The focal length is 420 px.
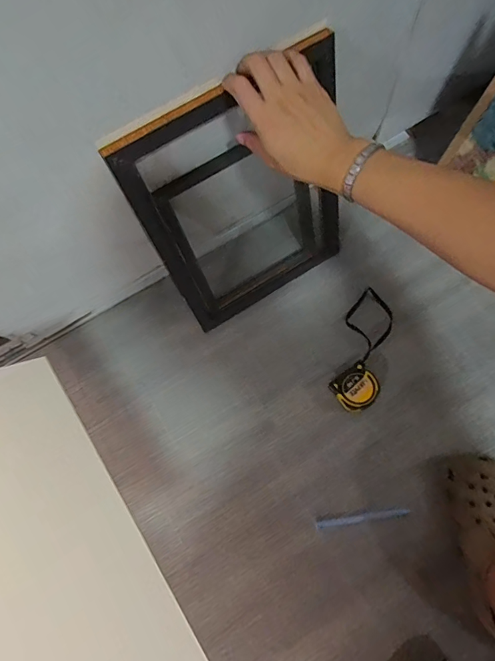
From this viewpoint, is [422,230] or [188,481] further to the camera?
[188,481]

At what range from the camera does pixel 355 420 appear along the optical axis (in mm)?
678

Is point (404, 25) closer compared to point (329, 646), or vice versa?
point (404, 25)

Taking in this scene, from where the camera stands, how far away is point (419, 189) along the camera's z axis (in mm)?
356

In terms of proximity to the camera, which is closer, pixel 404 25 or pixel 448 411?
pixel 404 25

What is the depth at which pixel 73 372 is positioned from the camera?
0.707 m

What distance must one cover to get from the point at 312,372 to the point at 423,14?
1.719ft

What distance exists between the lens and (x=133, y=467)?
664mm

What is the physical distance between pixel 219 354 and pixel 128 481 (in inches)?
9.75

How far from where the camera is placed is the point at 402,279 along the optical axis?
753mm

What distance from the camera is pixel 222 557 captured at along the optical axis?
63.4 cm

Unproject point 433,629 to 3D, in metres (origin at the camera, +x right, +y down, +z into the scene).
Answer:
(0.264, 0.422, 0.589)

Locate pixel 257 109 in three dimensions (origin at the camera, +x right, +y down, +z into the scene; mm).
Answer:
(10, -218, 411)

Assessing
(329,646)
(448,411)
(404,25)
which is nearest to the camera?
(404,25)

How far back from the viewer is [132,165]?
0.462 metres

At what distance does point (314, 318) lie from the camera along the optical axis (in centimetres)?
74.8

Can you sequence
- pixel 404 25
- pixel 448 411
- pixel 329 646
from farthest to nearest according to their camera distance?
pixel 448 411, pixel 329 646, pixel 404 25

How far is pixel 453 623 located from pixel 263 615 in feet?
0.883

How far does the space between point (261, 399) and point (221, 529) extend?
21.0 cm

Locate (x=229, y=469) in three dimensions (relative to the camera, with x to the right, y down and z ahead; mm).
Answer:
(-30, 223, 672)

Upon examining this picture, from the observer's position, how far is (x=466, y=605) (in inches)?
23.24

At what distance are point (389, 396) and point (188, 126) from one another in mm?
503

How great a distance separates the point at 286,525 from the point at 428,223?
500mm
